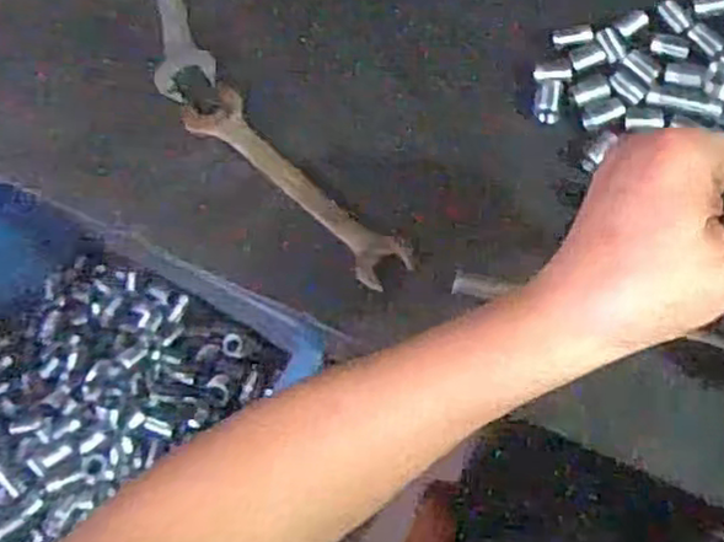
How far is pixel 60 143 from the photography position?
707 millimetres

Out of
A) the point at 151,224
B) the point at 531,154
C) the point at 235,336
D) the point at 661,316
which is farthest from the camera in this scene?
the point at 151,224

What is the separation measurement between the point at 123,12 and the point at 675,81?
464 millimetres

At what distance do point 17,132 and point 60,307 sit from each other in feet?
0.479

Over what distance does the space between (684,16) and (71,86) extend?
488 millimetres

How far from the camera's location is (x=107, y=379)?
0.652 meters

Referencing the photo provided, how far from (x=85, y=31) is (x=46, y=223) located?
16.0cm

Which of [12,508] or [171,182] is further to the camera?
[171,182]

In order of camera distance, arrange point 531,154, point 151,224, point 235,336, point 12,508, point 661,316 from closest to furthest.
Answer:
point 661,316, point 531,154, point 12,508, point 235,336, point 151,224

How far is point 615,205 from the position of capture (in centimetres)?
29.0

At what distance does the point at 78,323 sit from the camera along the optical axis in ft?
2.337

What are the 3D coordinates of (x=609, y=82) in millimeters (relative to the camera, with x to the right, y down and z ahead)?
(152, -117, 479)

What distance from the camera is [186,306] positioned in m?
0.698

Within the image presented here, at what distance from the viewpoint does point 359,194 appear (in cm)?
48.2

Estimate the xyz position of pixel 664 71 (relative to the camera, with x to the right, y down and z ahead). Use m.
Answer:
(0.187, -0.124, 0.477)

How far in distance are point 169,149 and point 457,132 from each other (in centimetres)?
35.4

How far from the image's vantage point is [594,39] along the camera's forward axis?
0.489m

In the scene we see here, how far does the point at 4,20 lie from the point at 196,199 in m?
0.226

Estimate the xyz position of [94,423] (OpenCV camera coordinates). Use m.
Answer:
(-0.179, 0.096, 0.627)

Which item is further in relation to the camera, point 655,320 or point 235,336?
point 235,336

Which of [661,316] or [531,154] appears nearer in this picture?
[661,316]

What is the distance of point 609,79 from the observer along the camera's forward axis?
0.480 m

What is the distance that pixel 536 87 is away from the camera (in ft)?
1.596
